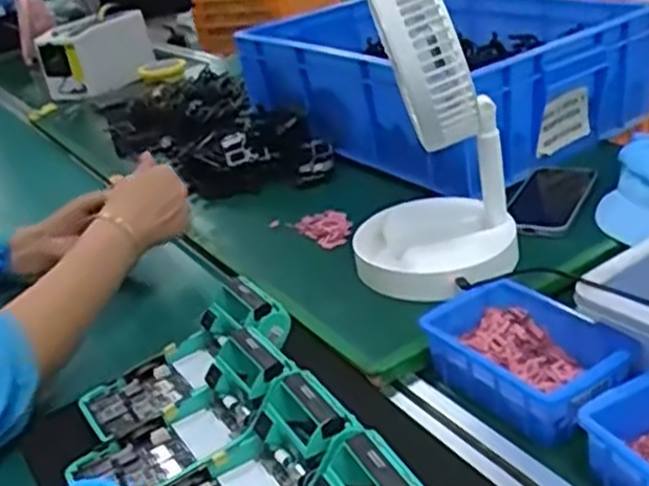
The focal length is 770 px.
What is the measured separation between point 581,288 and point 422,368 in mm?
149

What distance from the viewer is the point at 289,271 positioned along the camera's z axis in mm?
812

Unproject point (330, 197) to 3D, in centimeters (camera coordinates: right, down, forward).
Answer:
(0.8, -5.6, 95.2)

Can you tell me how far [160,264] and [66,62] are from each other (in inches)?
29.88

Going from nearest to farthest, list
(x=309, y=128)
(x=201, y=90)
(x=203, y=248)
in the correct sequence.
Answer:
(x=203, y=248) → (x=309, y=128) → (x=201, y=90)

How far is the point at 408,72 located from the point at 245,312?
0.767 feet

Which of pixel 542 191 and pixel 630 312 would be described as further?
pixel 542 191

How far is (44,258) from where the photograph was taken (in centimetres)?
84.5

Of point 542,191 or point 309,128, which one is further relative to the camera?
point 309,128

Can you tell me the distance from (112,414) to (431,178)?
1.375 ft

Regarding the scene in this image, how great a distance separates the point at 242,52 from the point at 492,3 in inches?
14.08

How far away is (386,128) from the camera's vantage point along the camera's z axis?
899mm

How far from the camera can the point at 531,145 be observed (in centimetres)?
83.7

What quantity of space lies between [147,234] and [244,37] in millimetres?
380

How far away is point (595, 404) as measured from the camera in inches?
19.92

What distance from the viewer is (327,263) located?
2.624 ft

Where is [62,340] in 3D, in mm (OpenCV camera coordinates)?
(-251, 94, 749)

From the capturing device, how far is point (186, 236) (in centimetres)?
83.8

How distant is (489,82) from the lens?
2.490 feet

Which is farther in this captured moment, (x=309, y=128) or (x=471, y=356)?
(x=309, y=128)

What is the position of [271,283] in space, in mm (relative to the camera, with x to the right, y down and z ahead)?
(-55, 42, 802)

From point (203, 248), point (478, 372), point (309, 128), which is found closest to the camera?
point (478, 372)

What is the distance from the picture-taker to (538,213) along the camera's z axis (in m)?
0.90
